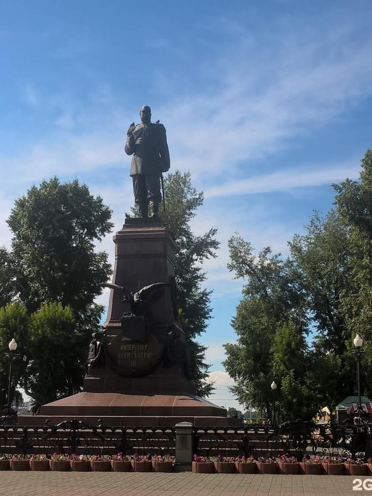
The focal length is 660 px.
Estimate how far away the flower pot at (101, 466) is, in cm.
1314.1
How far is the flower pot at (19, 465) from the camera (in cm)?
1350.8
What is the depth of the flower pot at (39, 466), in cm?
1332.8
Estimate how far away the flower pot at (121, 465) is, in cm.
1308.6
